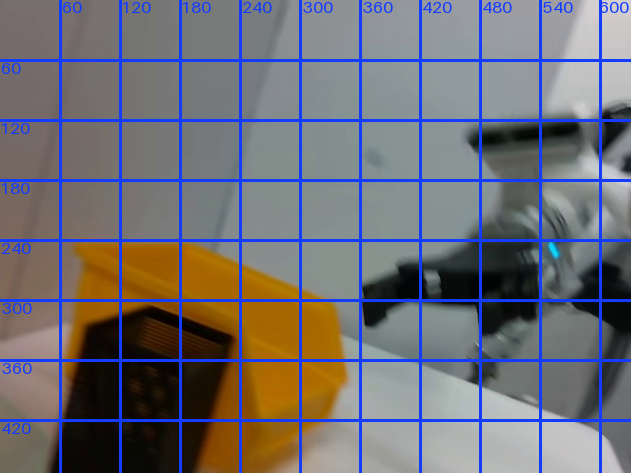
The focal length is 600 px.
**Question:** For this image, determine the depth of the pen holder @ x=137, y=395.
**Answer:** 13.9 in

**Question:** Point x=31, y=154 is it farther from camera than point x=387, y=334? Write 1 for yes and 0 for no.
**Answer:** 0

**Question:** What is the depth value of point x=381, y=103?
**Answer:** 33.7 in

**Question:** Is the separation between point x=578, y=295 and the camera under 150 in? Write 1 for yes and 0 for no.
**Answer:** 1

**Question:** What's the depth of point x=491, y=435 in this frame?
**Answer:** 25.6 in

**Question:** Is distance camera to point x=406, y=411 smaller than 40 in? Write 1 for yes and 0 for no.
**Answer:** 1

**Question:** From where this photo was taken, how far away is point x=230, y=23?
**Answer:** 29.5 in

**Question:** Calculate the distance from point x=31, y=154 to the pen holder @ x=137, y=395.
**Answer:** 10.5 in

